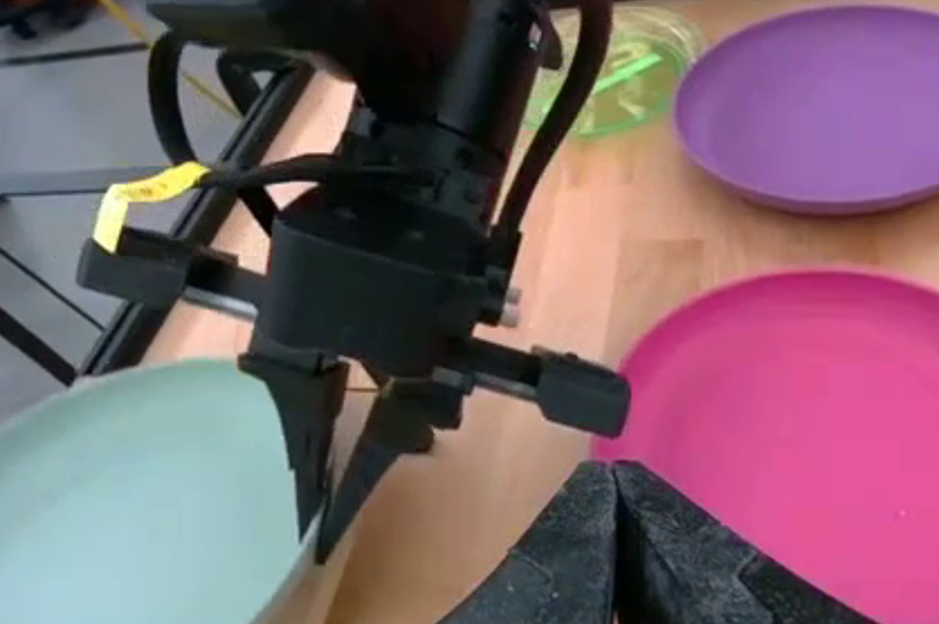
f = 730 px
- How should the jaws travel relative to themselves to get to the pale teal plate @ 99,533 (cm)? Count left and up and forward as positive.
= +20.5, -11.5, +17.5
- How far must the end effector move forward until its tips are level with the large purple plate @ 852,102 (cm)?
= 39.8
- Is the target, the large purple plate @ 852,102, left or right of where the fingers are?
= right
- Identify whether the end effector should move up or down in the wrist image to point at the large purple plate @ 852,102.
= up
